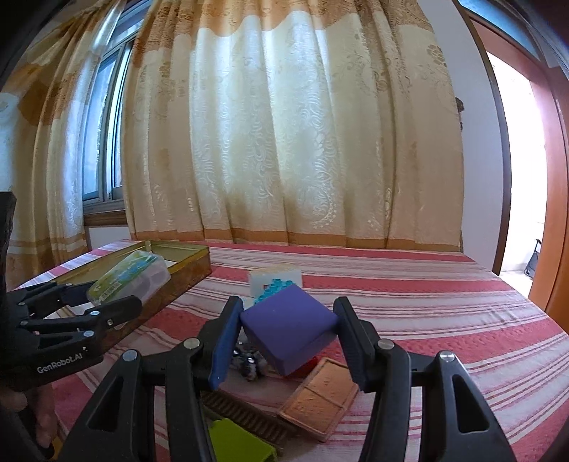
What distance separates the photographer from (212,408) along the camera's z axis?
122 mm

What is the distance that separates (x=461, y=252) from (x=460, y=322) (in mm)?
414

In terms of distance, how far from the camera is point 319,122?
455 millimetres

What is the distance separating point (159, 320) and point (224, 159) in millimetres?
471

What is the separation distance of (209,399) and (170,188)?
608 millimetres

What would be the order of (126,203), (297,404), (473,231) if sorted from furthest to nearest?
(126,203) → (473,231) → (297,404)

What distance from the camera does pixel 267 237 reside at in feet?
1.909

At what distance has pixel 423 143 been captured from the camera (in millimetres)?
427

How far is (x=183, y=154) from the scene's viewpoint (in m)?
0.535

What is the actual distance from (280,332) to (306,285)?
264 mm

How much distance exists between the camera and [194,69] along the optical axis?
43.6 cm

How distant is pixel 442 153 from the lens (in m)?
0.424

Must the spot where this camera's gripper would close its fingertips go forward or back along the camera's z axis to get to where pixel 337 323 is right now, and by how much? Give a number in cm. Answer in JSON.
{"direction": "back", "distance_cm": 2.8}

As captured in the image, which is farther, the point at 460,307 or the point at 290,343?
the point at 460,307

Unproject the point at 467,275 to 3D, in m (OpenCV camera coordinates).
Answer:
(0.392, 0.067, 0.352)

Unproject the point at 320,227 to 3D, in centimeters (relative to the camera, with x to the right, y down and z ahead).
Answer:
(8.5, -4.4, 55.7)

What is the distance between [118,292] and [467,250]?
81.0 cm

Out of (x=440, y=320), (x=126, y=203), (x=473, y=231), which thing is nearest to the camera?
(x=440, y=320)

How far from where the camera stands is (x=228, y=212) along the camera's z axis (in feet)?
1.945

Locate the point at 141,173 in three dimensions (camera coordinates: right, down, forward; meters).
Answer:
(-0.468, -0.229, 0.562)

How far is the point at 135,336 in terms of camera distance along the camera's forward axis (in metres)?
0.202

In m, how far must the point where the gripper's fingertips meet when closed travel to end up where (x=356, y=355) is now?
0.060

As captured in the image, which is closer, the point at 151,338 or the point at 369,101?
the point at 151,338

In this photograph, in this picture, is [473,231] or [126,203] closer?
[473,231]

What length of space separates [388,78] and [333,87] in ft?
0.496

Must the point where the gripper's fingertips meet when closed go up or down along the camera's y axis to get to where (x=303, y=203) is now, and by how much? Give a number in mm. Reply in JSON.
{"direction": "up", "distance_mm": 142}

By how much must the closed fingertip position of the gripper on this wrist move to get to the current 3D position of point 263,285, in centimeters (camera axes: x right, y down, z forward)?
(-3.5, 2.1, 17.2)
